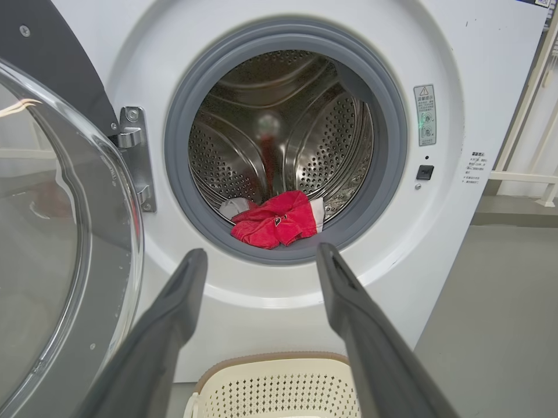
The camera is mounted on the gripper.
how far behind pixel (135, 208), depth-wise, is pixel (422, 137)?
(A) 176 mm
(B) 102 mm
(A) 176 mm
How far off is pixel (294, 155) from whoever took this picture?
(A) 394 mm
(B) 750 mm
(B) 750 mm
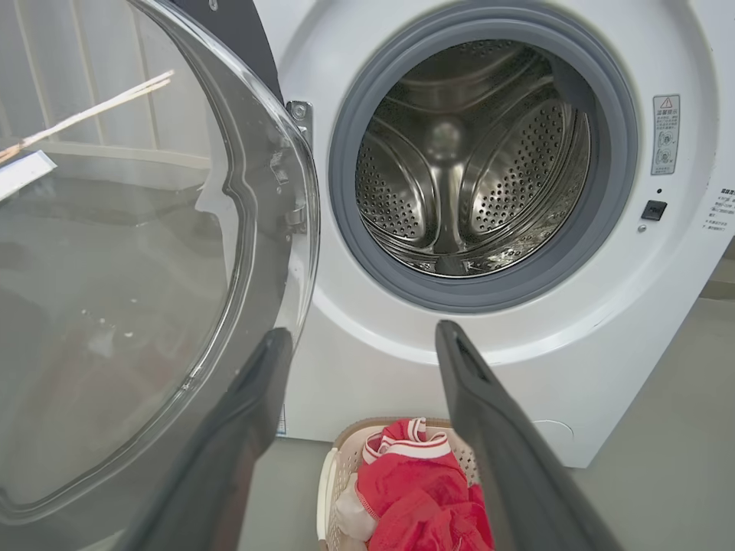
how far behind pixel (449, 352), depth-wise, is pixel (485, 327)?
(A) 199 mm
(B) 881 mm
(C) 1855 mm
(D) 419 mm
(D) 419 mm
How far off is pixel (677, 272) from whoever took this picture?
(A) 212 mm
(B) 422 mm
(B) 422 mm
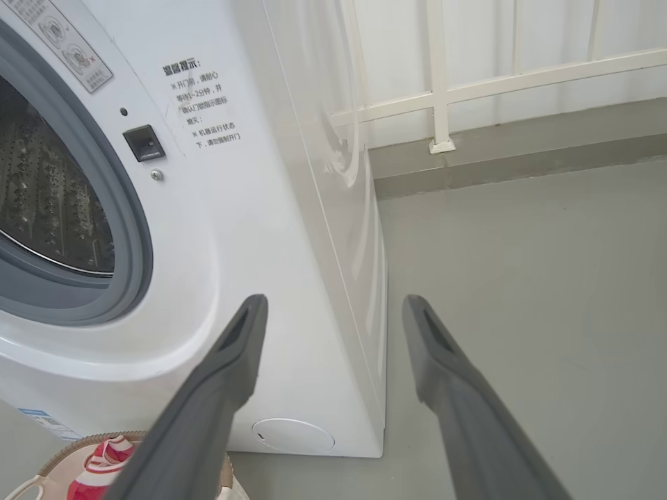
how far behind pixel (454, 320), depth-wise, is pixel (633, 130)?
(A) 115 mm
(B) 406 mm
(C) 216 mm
(C) 216 mm
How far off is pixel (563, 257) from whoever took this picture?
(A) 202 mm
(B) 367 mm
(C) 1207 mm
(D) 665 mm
(D) 665 mm
